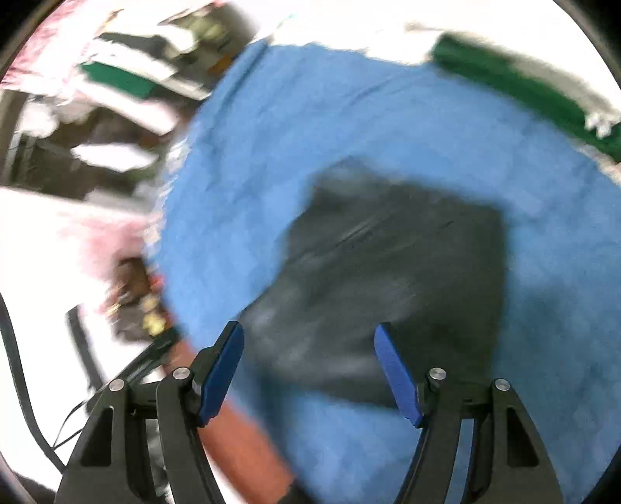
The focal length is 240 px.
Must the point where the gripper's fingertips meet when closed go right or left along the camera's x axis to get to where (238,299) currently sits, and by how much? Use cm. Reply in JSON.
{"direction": "left", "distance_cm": 13.2}

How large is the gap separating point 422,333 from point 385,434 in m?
0.16

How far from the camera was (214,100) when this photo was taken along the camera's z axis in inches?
24.39

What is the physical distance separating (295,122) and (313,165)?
122 millimetres

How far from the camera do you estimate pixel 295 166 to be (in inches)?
15.68

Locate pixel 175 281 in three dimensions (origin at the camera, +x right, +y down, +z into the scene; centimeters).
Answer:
(-35.5, 5.8, 56.7)

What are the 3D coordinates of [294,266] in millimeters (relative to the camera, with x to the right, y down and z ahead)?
(-23, 11, 360)

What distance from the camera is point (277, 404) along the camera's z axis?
1.165 ft

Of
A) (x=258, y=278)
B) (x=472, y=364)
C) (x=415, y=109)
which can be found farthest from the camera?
(x=258, y=278)

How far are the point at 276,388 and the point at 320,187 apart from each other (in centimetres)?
33.3

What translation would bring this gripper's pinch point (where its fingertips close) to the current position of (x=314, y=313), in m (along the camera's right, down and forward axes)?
(0.005, 0.037, 0.194)

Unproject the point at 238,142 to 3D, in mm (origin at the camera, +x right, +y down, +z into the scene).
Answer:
(-167, -273, 500)

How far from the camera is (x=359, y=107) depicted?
0.34 metres

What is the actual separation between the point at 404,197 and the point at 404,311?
0.15 metres

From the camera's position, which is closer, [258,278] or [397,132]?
[397,132]

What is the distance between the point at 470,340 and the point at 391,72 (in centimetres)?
44.0

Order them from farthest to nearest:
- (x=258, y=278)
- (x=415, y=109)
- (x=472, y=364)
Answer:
(x=258, y=278) → (x=415, y=109) → (x=472, y=364)

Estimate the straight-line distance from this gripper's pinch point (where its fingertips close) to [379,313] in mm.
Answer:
179

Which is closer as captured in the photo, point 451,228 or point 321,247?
point 451,228

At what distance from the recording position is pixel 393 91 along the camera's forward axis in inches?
12.32

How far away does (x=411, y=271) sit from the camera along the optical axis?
0.28 m

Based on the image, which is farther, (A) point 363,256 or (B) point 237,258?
(B) point 237,258

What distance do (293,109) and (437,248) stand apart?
1.265 feet

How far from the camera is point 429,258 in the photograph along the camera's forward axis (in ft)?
0.88

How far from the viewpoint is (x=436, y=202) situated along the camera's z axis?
0.27 metres

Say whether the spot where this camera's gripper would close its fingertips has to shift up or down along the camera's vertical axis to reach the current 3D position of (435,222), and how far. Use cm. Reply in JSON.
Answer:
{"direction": "up", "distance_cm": 8.3}

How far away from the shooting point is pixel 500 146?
0.22 meters
